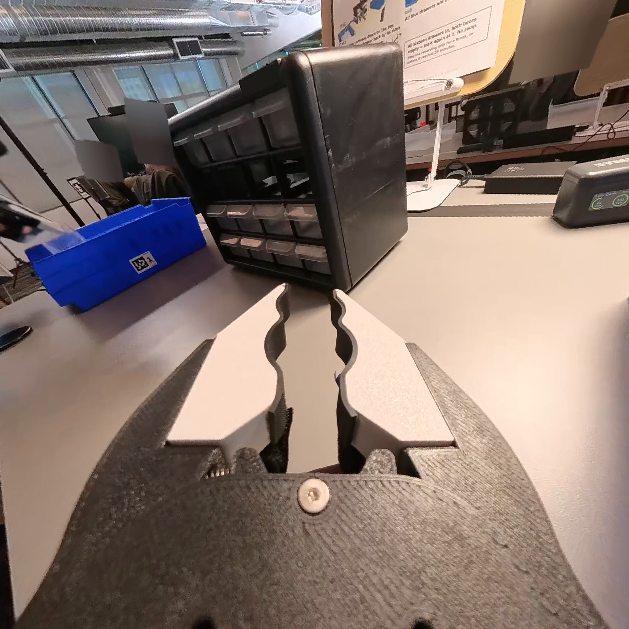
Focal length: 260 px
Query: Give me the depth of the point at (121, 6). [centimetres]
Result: 366.9
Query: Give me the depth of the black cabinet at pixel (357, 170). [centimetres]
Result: 26.2
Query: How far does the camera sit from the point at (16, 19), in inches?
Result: 130.3
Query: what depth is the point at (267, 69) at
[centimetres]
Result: 20.0
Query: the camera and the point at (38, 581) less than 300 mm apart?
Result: yep
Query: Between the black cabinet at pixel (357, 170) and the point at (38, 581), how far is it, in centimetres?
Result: 38.4
